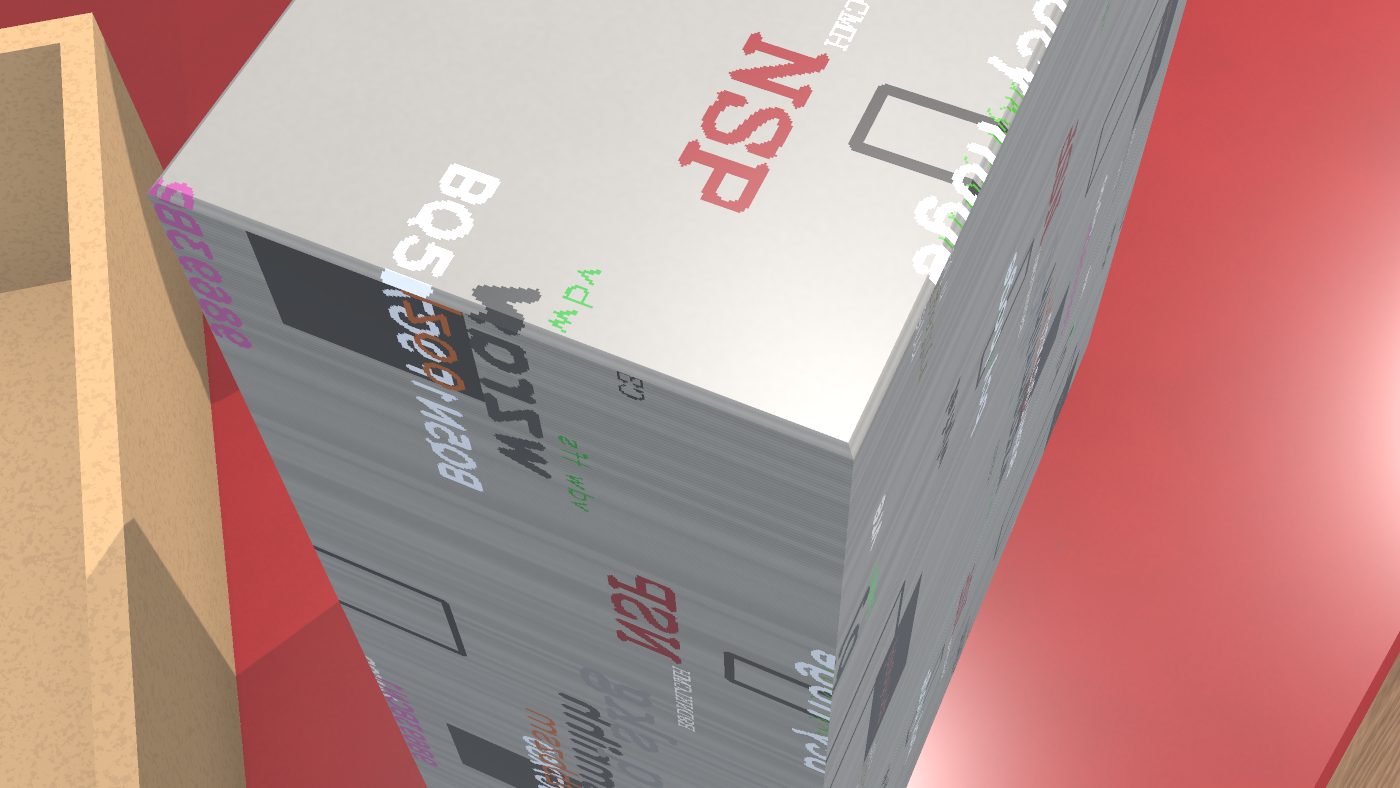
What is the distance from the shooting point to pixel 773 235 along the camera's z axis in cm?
14.6

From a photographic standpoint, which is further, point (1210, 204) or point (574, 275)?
point (1210, 204)

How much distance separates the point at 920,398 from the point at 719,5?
0.127 feet

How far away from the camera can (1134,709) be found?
1.148ft

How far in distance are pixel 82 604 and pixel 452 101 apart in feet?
0.798

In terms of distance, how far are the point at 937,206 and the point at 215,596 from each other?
24.3 cm

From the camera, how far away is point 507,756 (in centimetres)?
24.5

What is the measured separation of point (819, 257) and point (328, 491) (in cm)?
7.0

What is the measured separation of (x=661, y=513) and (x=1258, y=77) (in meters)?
0.315

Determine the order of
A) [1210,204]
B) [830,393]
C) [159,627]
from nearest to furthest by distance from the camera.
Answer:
[830,393]
[159,627]
[1210,204]

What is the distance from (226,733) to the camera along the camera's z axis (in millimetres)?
339

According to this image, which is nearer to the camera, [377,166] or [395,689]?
[377,166]

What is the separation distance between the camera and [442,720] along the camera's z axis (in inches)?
9.62

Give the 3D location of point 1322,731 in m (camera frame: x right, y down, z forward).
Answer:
(0.119, 0.064, 0.347)

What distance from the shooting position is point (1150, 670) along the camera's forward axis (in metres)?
0.354

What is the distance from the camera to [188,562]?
336mm

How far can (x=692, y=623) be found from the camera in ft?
0.581

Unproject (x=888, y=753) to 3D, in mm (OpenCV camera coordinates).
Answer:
(28, 53, 271)

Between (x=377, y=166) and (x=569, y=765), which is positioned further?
(x=569, y=765)

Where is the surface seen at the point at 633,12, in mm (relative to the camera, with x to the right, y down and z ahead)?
(-6, -33, 159)

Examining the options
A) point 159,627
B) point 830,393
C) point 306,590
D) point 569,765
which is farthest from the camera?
point 306,590

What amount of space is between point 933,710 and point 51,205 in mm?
210

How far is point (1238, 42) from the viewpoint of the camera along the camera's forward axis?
1.430 ft
